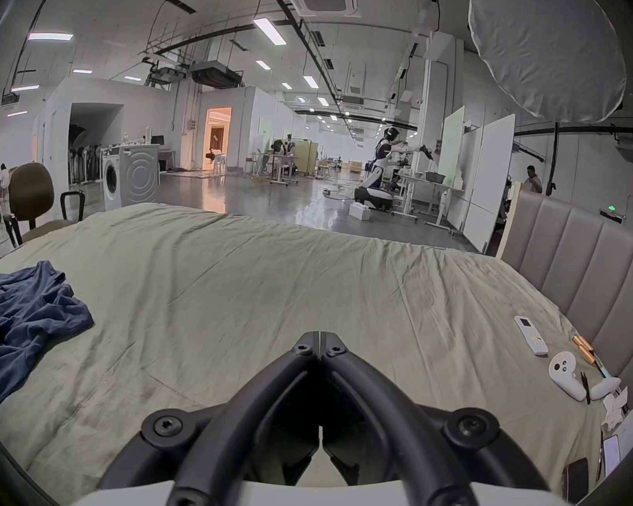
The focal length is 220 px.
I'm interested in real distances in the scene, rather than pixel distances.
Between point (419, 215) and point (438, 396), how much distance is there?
4232 millimetres

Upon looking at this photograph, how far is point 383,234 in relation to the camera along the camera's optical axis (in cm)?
257.9

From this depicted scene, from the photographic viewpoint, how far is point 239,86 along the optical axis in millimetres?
5522

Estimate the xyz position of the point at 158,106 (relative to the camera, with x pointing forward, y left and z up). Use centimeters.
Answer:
(487.4, 514.6, 461.6)

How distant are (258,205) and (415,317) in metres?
3.177

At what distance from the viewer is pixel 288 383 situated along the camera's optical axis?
73 millimetres

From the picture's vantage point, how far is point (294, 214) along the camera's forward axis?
2997 millimetres

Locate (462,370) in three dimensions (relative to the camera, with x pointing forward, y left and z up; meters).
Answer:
(0.296, -0.251, -0.209)

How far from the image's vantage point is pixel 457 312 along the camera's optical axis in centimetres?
45.1

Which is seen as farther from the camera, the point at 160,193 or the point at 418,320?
the point at 160,193

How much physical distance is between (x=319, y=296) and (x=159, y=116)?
26.892 feet

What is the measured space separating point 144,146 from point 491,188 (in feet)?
13.431

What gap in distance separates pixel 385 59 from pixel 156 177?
275.23 inches

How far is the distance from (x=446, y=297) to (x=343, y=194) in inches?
176.23

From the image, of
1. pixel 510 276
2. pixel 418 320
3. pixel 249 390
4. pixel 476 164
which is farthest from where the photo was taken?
pixel 476 164

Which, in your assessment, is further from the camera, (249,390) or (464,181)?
(464,181)

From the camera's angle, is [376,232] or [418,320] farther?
[376,232]

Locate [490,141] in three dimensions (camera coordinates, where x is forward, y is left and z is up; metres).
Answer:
(2.071, -2.295, 1.433)

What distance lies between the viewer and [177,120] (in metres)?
5.354

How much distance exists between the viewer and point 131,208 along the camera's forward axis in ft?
2.787

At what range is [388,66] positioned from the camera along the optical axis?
5.061m

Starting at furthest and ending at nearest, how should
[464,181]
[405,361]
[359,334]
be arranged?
[464,181] → [359,334] → [405,361]

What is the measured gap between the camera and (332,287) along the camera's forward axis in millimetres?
515
